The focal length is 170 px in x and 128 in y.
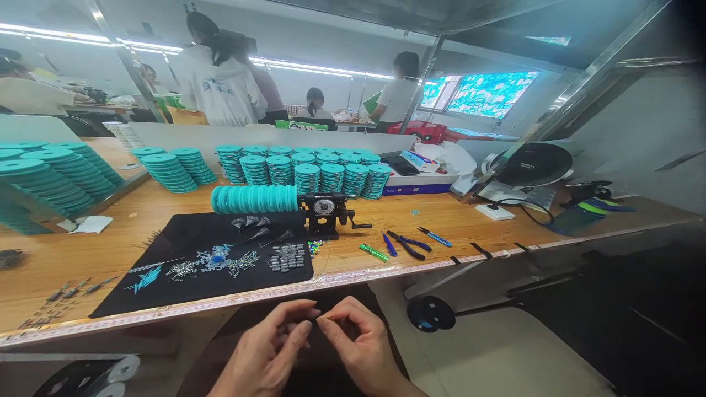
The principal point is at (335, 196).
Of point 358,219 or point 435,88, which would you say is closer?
point 358,219

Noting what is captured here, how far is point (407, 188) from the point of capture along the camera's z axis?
713 mm

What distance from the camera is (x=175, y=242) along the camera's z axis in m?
0.418

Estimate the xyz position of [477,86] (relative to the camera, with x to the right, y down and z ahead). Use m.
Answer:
(1.774, -1.819, 2.169)

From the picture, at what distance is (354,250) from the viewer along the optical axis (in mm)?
448

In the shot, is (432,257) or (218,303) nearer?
(218,303)

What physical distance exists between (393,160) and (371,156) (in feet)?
1.914

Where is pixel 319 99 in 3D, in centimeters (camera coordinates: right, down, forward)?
(-16.9, -126.3, 172.0)

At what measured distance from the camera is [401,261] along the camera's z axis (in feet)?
1.428

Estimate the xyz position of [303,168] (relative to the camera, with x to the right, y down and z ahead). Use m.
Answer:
(-0.105, -0.116, 0.548)

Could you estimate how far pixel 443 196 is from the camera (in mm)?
772

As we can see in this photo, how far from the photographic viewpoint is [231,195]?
340 millimetres

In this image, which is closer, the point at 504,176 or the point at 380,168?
the point at 380,168

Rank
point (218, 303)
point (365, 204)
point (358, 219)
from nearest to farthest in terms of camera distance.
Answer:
point (218, 303), point (358, 219), point (365, 204)

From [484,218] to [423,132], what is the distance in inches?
32.68

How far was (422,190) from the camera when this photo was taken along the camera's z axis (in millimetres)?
744

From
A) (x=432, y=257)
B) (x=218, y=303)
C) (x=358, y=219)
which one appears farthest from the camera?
(x=358, y=219)

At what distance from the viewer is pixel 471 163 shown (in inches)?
32.37

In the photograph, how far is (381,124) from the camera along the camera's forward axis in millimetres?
1955

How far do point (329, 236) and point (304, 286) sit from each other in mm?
163

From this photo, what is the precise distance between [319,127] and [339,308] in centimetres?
123.6

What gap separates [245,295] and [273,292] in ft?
0.172

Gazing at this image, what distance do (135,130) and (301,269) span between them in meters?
1.075
